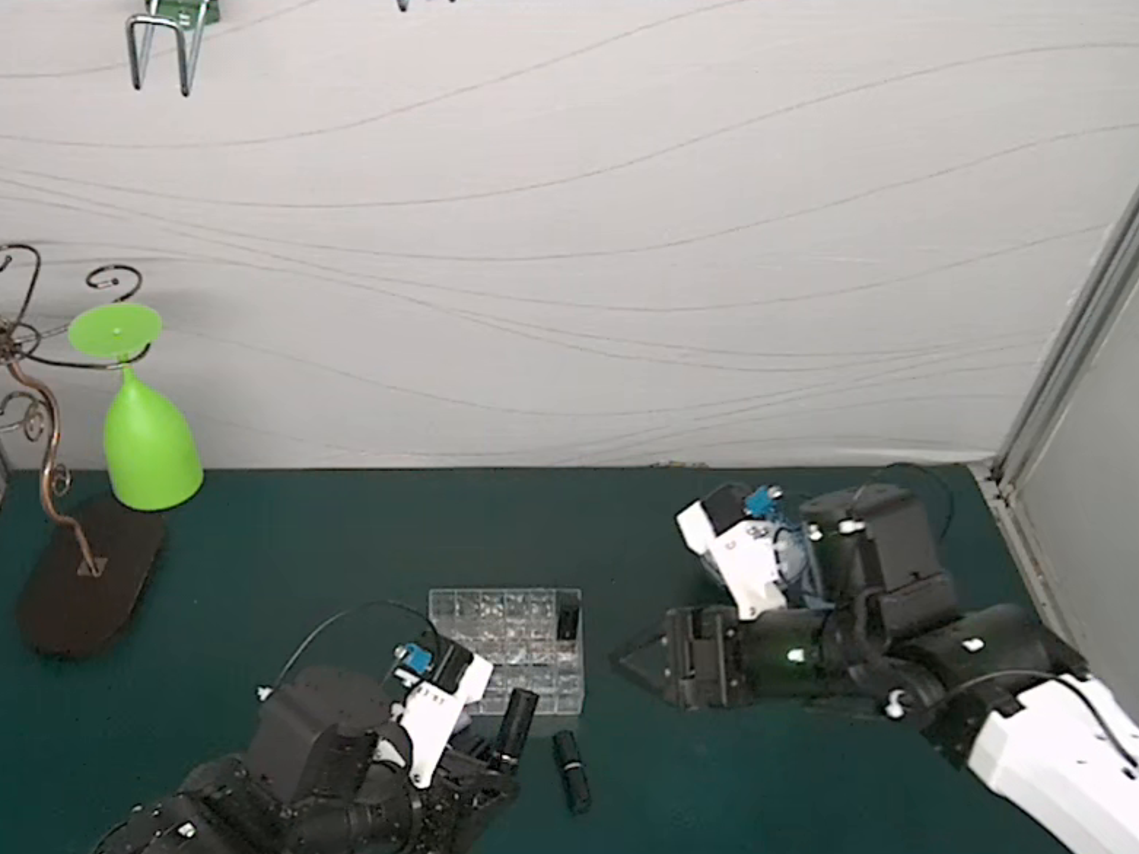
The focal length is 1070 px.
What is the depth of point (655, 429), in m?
1.246
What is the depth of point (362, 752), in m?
0.594
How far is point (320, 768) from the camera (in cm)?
57.9
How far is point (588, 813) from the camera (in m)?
0.963
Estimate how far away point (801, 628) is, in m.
0.667
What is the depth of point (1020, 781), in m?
0.532
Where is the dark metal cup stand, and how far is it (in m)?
(82, 598), 1.101 m
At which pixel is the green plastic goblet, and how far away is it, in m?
(153, 464), 0.944 m
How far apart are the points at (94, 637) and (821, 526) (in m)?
0.740
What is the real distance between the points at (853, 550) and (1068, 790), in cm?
16.7
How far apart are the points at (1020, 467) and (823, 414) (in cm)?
25.5
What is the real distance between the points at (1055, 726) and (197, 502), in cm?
71.4
